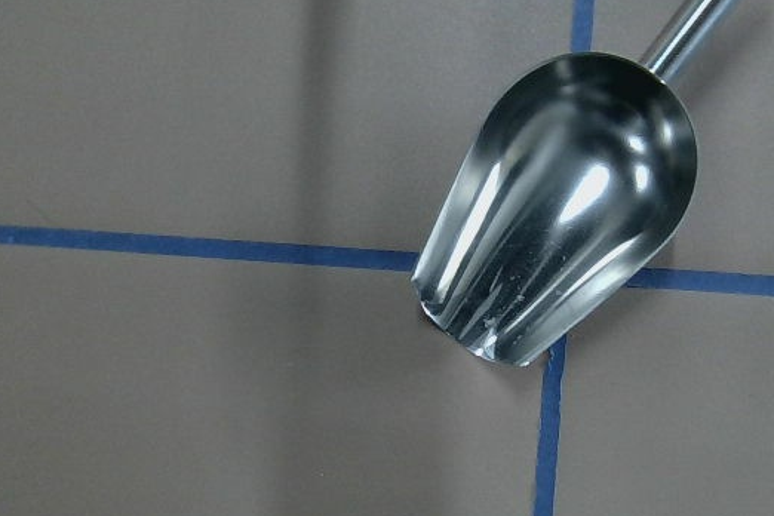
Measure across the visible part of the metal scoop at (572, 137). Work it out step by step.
Physical size ~ 9.2 cm
Edge pixels: (501, 100), (689, 199)
Size in the image = sqrt((689 - 501)**2 + (199 - 100)**2) = 212 px
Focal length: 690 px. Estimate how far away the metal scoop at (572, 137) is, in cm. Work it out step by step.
Distance from the camera = focal length * physical size / size in the image = 690 * 9.2 / 212 = 29.9 cm
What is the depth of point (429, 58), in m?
0.34
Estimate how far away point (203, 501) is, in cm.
35.2
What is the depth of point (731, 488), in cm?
33.2
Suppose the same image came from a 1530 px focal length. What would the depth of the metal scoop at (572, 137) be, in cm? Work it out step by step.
Distance from the camera = focal length * physical size / size in the image = 1530 * 9.2 / 212 = 66.4 cm
